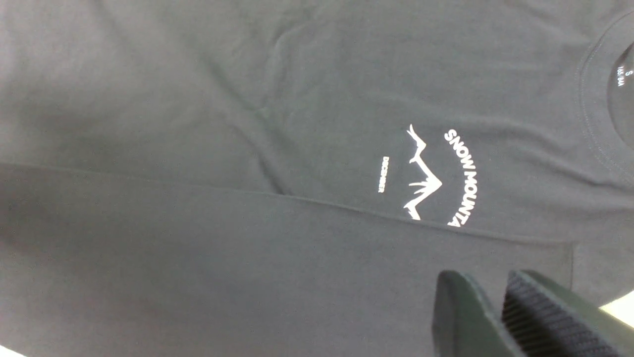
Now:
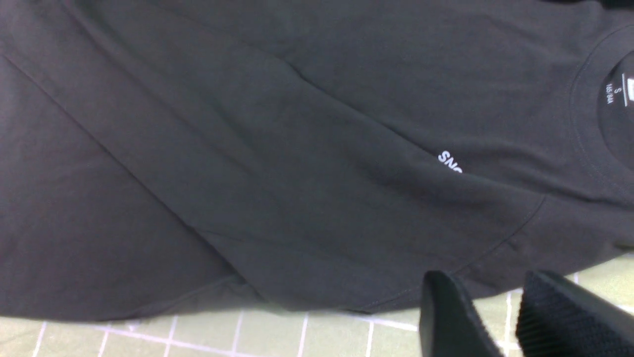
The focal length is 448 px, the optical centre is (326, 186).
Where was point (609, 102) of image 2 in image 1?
[620, 85]
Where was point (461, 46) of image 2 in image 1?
[471, 23]
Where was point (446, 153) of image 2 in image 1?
[452, 132]
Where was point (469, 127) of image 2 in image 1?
[477, 106]
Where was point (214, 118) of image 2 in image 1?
[217, 89]
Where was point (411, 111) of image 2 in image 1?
[418, 88]
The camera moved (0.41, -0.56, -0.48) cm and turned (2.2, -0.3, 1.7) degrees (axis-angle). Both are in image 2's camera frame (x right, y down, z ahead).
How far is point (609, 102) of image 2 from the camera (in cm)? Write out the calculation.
Same point in image 1: (620, 85)
Lens distortion: small
Without the rotation = (620, 85) rotated by (-2.2, 0.3, -1.7) degrees = (618, 94)
Disparity in x = 618 - 609 = 9 px, too small to triangulate
Estimated depth: about 37.8 cm
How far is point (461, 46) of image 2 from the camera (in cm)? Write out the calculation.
Same point in image 1: (471, 23)
Lens distortion: small
Without the rotation = (471, 23) rotated by (-2.2, 0.3, -1.7) degrees = (467, 38)
Disparity in y = 38 - 46 = -8 px, too small to triangulate
Estimated depth: about 39.9 cm
